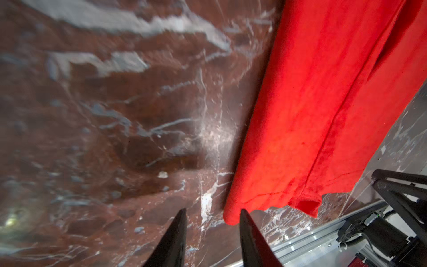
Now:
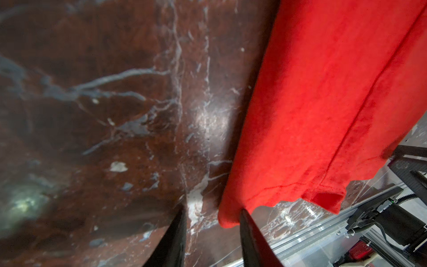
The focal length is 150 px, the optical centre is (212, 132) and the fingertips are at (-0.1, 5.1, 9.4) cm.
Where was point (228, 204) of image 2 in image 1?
[230, 205]
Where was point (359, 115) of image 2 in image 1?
[326, 141]
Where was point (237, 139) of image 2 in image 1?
[237, 158]
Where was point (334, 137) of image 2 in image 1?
[309, 157]
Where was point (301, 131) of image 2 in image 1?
[282, 153]
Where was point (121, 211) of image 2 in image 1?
[158, 206]
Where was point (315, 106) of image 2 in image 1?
[291, 135]
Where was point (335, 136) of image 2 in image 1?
[309, 156]
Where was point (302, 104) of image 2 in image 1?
[281, 135]
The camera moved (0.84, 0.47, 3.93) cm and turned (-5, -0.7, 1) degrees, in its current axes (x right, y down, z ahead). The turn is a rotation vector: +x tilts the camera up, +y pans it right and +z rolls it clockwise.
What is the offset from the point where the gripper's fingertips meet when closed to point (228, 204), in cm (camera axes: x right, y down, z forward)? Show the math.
Match in image 1: (230, 205)
Lens distortion: small, but non-square pixels can throw off triangulation
Depth ~ 9.4 cm
Right of the camera ~ 1.0 cm
Down from the camera ~ 4.2 cm
Offset = (right, down, depth) - fingertips = (1.0, 4.2, 9.4) - (-0.1, 5.1, 9.4) = (1.1, -0.9, 0.0) cm
Would closing now pinch that exact spot? yes
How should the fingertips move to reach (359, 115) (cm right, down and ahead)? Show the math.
Match in image 1: (326, 141)
Lens distortion: small
Corrected for the turn = (326, 141) rotated by (5, 0.7, -1) degrees = (329, 126)
Parallax in x = 329 - 359 = -30 px
Pixels from centre = 329 - 212 = 117 px
Depth = (focal length * move right - pixels from centre * move ahead) / parallax = (150 * 0.84 - 117 * 3.93) / (-30) = (126 - 459.81) / (-30) = -333.81 / (-30) = 11.1 cm
Right of the camera = (x - centre x) * depth / focal length = (359 - 212) * 11.1 / 150 = 10.9 cm
Down from the camera = (y - centre y) * depth / focal length = (115 - 132) * 11.1 / 150 = -1.3 cm
Offset = (right, down, depth) - fingertips = (10.9, -1.3, 11.1) - (-0.1, 5.1, 9.4) = (11.0, -6.4, 1.7) cm
Would closing now pinch that exact spot? no
